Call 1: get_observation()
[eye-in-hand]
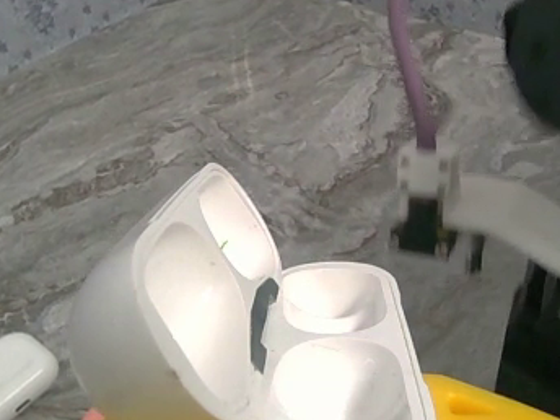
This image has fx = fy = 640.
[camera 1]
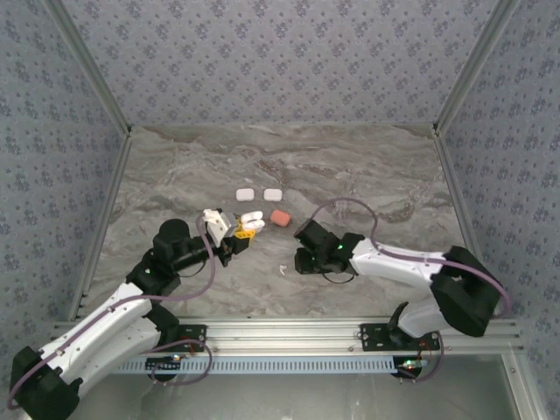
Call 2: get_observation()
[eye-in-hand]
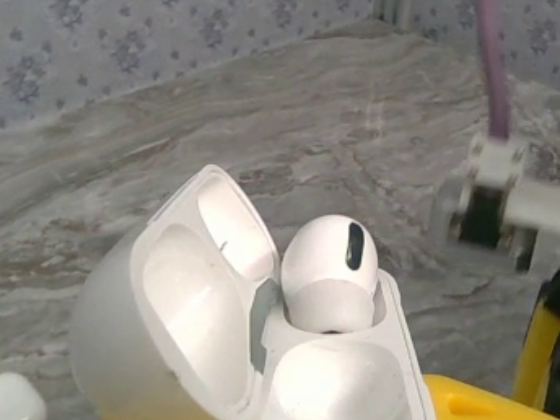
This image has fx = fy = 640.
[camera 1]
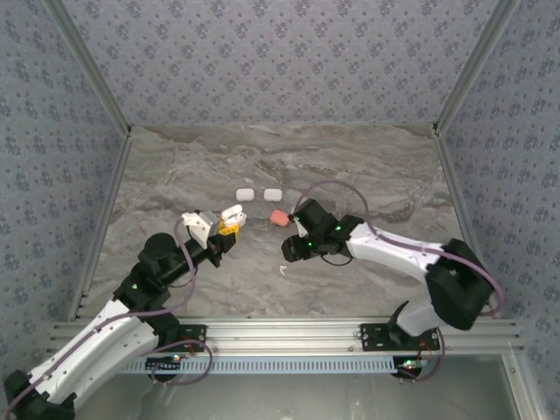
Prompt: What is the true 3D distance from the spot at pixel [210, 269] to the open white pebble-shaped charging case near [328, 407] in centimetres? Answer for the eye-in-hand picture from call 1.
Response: 2.2 centimeters

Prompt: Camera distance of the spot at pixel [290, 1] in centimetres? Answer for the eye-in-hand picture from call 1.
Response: 78.9 centimeters

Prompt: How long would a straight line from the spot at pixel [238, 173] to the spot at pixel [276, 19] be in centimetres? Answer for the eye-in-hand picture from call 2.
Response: 33.4 centimeters

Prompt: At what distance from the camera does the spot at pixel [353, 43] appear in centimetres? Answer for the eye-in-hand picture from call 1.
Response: 69.2 centimeters

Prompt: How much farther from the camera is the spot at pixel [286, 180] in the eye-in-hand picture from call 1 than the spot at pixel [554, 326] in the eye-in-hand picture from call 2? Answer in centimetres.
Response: 23.4 centimeters

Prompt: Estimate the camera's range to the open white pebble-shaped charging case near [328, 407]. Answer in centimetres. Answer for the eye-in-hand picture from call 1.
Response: 7.4 centimeters

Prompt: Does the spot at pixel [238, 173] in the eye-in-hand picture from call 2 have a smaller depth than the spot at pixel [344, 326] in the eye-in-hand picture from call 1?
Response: no

